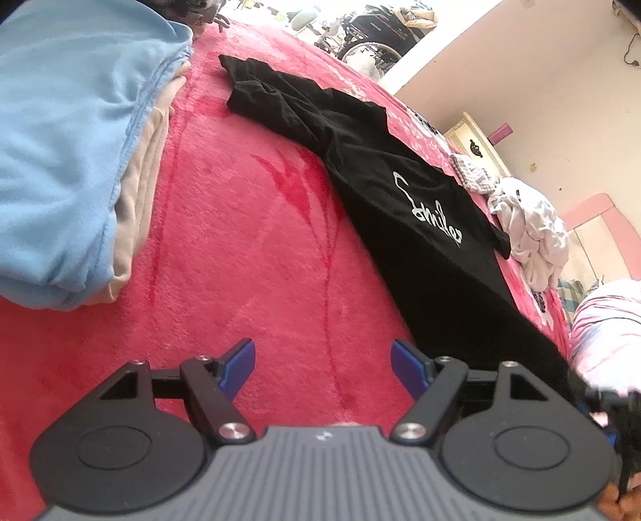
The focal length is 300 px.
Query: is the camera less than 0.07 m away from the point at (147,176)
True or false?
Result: False.
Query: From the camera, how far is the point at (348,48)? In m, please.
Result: 1.645 m.
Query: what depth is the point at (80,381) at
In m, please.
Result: 0.109 m.
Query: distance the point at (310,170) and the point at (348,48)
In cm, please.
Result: 199.0 cm.
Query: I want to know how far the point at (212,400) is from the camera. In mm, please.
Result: 75 mm.
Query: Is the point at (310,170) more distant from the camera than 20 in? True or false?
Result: False.
